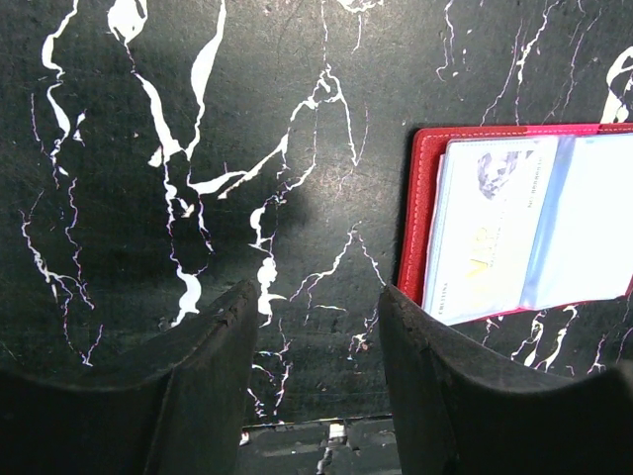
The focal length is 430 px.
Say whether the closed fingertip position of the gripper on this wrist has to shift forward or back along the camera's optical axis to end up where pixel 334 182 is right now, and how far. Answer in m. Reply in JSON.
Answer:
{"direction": "forward", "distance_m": 0.033}

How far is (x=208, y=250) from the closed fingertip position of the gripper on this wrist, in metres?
0.055

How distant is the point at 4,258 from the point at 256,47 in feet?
0.397

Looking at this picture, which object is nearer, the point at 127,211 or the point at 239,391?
the point at 239,391

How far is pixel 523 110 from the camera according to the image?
19.4 centimetres

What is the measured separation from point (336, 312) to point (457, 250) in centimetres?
6.5

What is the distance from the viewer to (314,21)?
15.6 centimetres

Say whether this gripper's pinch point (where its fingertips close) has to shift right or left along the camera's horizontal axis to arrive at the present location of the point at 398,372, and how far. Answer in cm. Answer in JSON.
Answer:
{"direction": "right", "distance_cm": 2.1}

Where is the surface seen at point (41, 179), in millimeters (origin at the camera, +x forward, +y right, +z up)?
(151, -97, 20)

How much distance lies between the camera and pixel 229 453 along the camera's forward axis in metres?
0.108

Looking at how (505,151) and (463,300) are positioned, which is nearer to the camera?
(505,151)

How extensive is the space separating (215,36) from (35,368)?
152 millimetres

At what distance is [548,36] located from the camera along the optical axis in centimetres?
18.3

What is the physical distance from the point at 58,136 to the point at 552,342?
284 mm

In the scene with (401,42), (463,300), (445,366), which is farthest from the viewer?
(463,300)

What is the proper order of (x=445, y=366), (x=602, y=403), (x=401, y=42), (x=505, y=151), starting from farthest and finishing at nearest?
(x=505, y=151) → (x=401, y=42) → (x=445, y=366) → (x=602, y=403)

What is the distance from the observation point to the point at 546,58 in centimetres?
18.7

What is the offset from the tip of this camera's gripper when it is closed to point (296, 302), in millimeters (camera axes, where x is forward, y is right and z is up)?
(51, -9, -11)

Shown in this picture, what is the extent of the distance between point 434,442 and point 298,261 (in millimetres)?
125

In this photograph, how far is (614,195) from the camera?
215 millimetres

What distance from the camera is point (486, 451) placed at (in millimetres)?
56

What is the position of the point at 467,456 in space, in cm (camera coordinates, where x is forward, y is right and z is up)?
(6.0, 2.1, -3.1)

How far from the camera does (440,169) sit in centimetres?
18.2

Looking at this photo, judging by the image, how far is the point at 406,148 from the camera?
0.608ft

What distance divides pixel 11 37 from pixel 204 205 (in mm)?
80

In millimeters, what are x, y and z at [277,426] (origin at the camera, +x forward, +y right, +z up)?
(229, -21, -101)

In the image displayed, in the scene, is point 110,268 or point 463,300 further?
point 463,300
